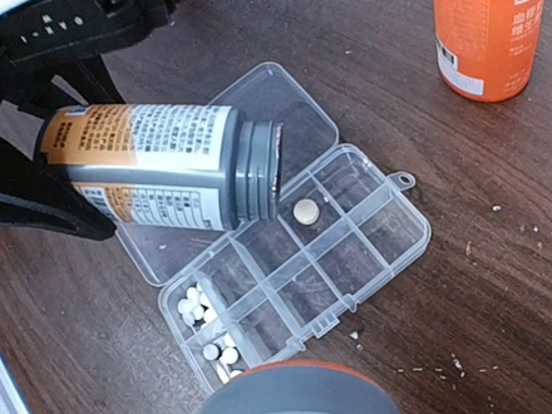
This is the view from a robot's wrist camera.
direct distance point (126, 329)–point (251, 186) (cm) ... 13
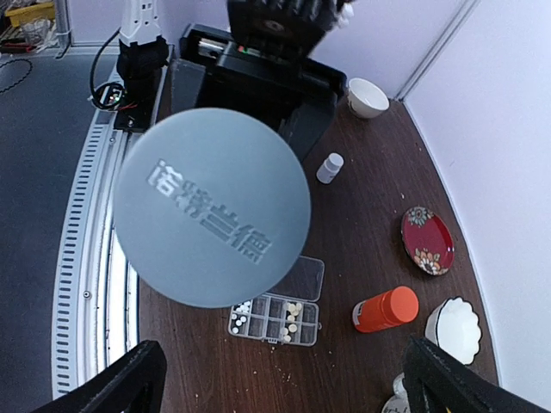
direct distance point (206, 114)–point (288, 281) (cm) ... 40
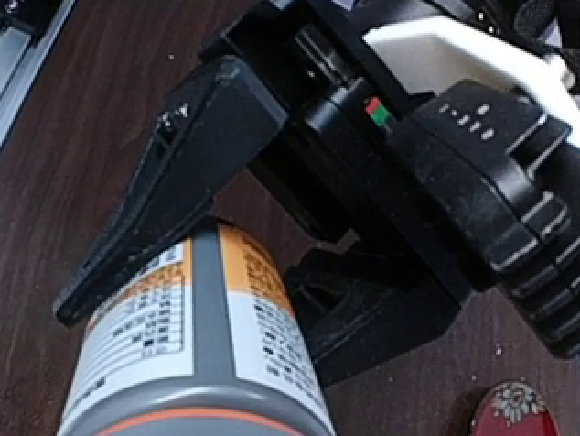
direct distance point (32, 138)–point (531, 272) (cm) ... 43
